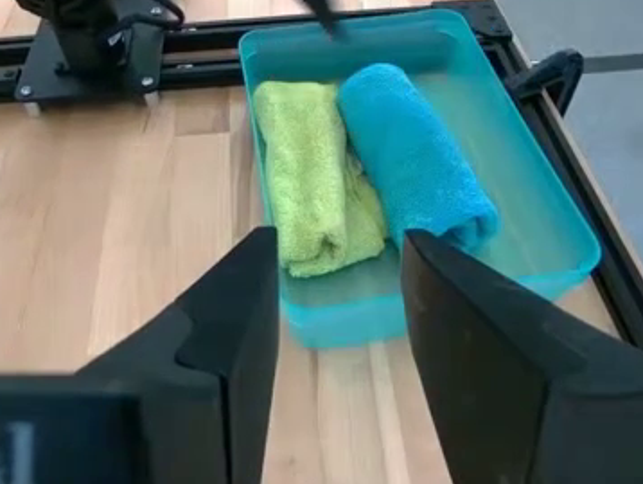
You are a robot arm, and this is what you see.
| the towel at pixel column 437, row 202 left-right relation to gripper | Right. |
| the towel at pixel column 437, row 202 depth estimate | 37.1 cm. |
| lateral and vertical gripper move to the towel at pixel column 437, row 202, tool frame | Right: 9.2 cm, then down: 9.5 cm. |
